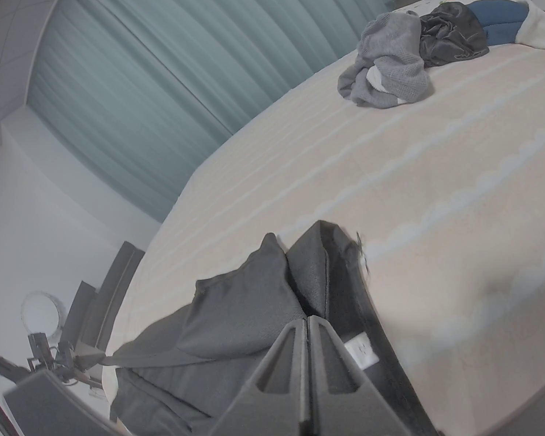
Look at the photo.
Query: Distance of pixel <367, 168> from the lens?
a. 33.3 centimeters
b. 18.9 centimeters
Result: b.
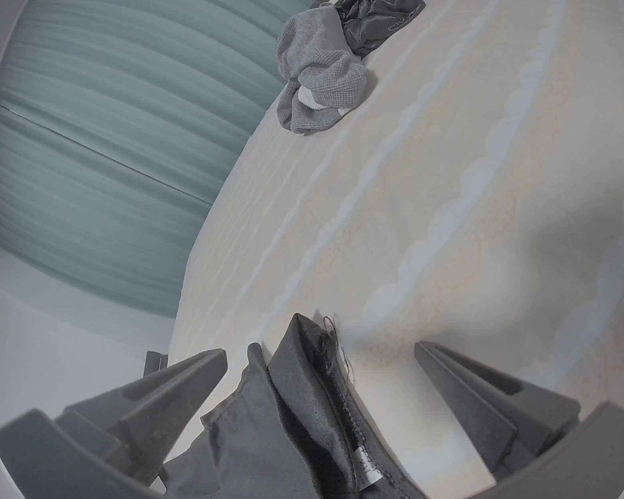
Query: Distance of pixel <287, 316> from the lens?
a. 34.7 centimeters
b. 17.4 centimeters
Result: b.
